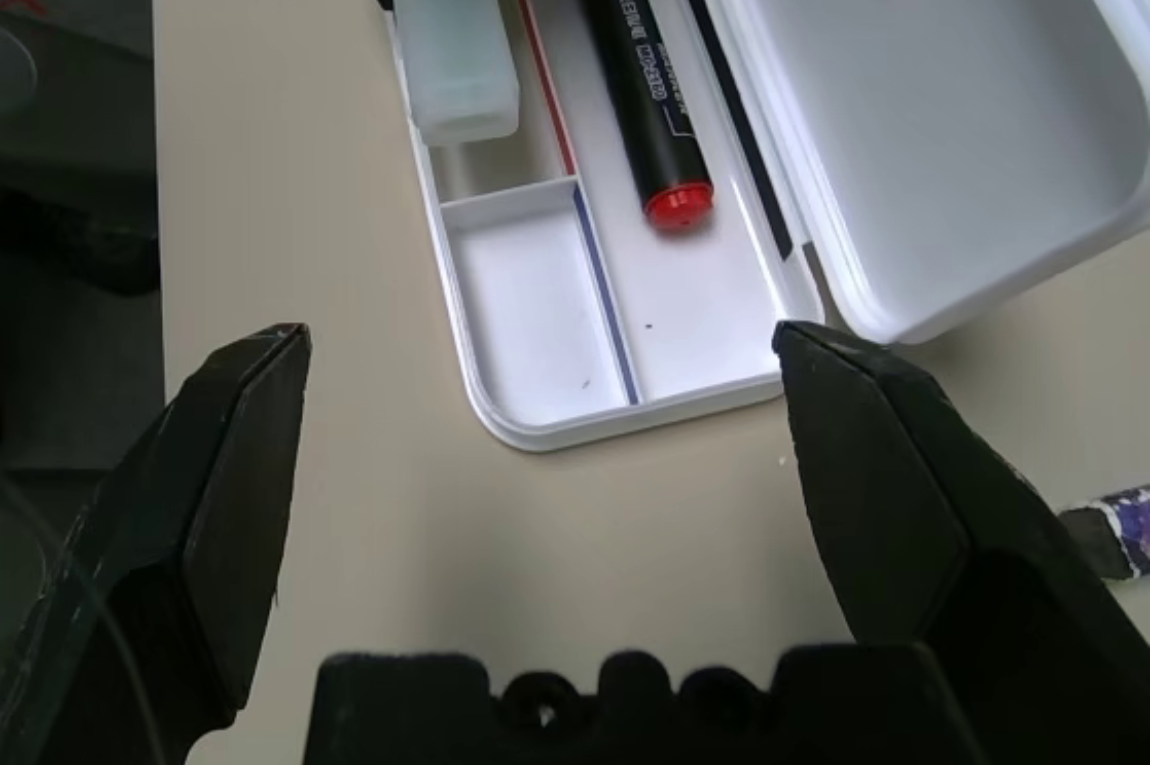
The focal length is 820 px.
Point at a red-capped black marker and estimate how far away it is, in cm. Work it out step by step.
Pixel: (671, 177)
Endpoints: (598, 47), (656, 27)
Size in pixels = √((656 − 598)² + (47 − 27)²) = 61 px
True size ≈ 1.6 cm
Depth = focal length × true size / size in pixels = 820 × 1.6 / 61 = 21.5 cm
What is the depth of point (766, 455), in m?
0.20
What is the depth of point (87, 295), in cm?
102.5
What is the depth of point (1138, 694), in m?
0.06
